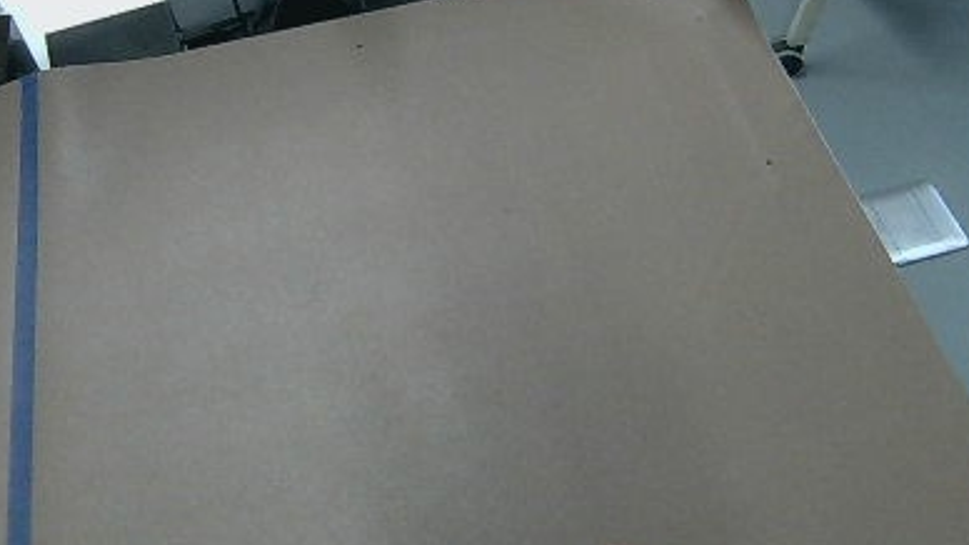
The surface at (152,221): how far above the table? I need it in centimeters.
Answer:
0.0
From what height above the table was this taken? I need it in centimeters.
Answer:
45.9
